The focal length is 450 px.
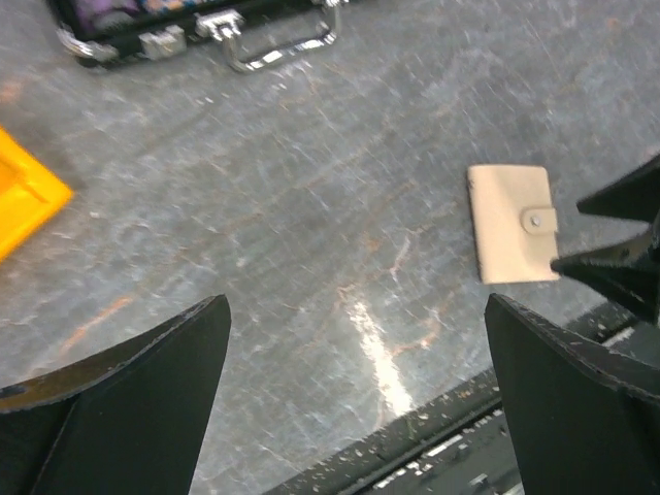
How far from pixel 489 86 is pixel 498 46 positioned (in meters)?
0.047

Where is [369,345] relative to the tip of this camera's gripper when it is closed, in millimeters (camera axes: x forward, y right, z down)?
(204, 23, 59)

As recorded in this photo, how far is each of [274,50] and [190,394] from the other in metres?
0.329

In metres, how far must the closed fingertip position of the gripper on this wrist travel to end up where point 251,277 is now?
0.206

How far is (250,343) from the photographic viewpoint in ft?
1.099

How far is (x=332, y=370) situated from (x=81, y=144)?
0.811 ft

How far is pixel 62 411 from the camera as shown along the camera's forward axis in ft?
0.225

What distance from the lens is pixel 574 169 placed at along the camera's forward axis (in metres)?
0.426

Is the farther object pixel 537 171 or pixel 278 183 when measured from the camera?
pixel 537 171

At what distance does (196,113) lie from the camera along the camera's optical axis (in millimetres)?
356

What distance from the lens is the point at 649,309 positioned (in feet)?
0.906

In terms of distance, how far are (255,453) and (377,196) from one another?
8.63 inches

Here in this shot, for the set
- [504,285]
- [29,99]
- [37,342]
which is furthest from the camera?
[504,285]

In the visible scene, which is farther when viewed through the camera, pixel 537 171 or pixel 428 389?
pixel 537 171

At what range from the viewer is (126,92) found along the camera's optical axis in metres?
0.347

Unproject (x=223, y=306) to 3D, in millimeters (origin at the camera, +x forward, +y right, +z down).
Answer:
(144, -34, 19)

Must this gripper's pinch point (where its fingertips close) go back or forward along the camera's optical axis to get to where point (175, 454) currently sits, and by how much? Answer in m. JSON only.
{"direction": "back", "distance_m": 0.042}

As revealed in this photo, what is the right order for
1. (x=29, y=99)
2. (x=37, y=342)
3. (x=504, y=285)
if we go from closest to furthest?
(x=37, y=342) < (x=29, y=99) < (x=504, y=285)

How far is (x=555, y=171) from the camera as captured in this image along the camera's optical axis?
42.1cm

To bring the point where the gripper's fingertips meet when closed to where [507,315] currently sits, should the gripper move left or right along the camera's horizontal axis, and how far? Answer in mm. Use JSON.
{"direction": "right", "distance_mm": 41}

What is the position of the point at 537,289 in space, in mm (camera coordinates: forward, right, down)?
(395, 190, 38)

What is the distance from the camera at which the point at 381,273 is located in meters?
0.365

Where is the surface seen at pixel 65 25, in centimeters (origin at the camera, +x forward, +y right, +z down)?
(31.0, -17.6, -14.9)

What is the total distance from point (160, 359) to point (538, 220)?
1.244 ft

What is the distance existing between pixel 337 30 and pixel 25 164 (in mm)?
258

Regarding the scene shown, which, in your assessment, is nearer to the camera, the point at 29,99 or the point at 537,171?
the point at 29,99

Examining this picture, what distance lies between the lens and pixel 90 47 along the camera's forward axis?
0.312m
